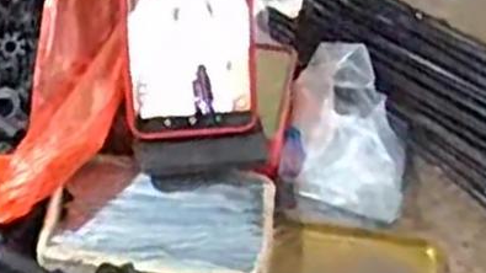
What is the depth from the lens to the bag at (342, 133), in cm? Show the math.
Opposite edges: (342, 42), (342, 212)
Real span across the view: about 11.0 cm
Span in the image = 212 - 42 = 170 px
Focal length: about 910 px
Depth = focal length * real span / span in the image = 910 * 11.0 / 170 = 58.9 cm
